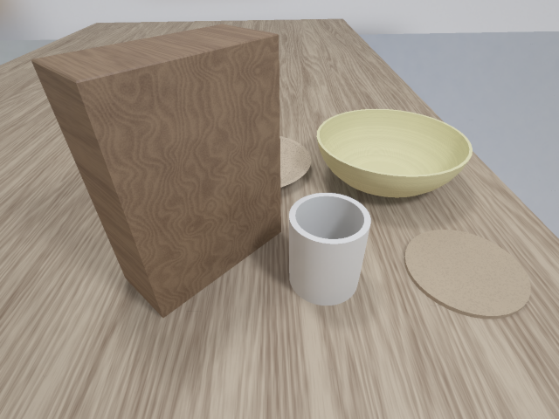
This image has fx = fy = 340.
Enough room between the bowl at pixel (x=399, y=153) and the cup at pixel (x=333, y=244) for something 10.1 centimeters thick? no
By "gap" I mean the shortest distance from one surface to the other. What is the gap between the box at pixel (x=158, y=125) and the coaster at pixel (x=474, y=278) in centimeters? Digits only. 11.7
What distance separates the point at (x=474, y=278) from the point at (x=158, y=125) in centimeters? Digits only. 26.9
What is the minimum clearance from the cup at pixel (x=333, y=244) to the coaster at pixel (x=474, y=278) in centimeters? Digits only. 4.4
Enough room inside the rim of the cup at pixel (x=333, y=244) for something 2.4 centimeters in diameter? yes
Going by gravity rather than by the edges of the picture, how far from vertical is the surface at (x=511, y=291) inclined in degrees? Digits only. 90
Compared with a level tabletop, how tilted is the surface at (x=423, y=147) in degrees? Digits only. 48
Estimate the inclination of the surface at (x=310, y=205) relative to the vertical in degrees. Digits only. 0
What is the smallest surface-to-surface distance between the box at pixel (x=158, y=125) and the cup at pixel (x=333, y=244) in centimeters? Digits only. 3.6
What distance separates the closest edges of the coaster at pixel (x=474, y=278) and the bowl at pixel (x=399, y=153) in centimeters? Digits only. 3.9
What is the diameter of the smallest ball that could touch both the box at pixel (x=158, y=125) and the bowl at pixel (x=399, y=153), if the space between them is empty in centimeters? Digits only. 7.5
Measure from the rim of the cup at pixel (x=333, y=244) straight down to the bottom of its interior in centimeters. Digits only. 6.5
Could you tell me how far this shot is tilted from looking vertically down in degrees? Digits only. 52
